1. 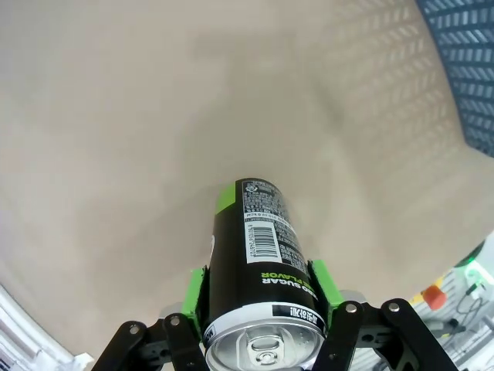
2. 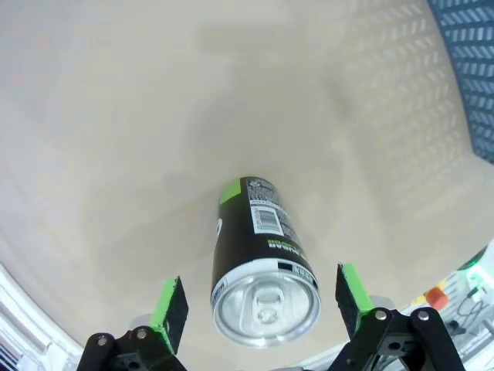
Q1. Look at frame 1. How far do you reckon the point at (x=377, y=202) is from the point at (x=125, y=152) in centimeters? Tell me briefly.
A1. 23.8cm or so.

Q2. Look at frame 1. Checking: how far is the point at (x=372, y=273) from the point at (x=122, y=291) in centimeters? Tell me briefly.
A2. roughly 27.8cm

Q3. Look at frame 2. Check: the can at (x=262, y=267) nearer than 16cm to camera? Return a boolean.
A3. True

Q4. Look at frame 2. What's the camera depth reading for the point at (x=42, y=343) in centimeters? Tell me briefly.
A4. Close to 30.9cm.

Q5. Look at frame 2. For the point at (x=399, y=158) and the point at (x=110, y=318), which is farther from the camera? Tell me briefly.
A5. The farther one is the point at (x=110, y=318).

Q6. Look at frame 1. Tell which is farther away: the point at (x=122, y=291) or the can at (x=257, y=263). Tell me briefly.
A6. The point at (x=122, y=291), by depth.

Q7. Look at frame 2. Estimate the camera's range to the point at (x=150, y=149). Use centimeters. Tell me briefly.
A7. 22.9cm, roughly.

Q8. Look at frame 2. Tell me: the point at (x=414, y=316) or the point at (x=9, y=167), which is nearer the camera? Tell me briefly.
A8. The point at (x=414, y=316), I think.

